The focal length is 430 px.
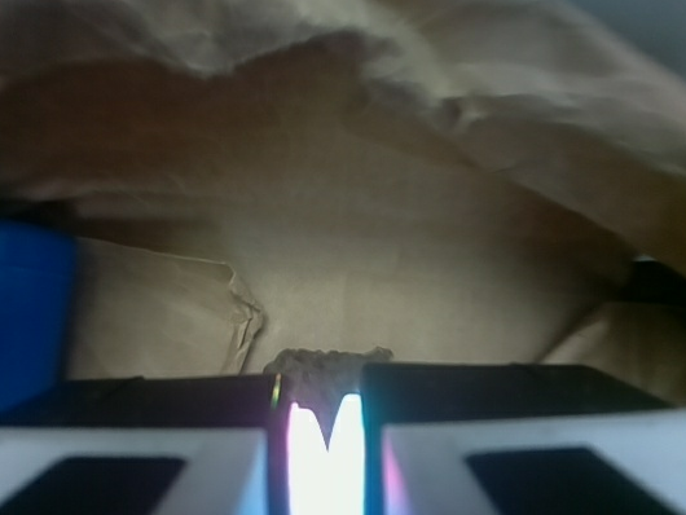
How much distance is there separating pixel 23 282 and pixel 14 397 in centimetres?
3.4

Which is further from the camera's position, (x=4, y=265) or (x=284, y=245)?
(x=284, y=245)

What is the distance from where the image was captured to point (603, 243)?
6.44 inches

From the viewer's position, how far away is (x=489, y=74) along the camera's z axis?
0.082 m

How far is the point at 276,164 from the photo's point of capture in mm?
140

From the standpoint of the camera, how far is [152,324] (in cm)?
14.4

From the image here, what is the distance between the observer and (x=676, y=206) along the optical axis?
0.100 meters

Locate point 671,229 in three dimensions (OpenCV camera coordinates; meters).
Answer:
(0.084, -0.007, 0.108)

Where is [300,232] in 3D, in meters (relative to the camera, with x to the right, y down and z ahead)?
(-0.015, -0.009, 0.158)

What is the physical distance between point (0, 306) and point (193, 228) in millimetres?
65

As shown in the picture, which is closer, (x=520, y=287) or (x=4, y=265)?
(x=4, y=265)

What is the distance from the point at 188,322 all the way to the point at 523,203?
126 mm

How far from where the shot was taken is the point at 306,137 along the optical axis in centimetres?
13.0

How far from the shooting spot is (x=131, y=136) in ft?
0.367

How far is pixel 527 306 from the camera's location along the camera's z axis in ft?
0.551

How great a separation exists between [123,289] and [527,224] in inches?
5.83

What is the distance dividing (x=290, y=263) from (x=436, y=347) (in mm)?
62

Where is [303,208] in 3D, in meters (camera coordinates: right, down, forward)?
(-0.014, -0.018, 0.156)

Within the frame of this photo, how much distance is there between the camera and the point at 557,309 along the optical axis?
0.555 feet

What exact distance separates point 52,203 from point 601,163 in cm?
16.2
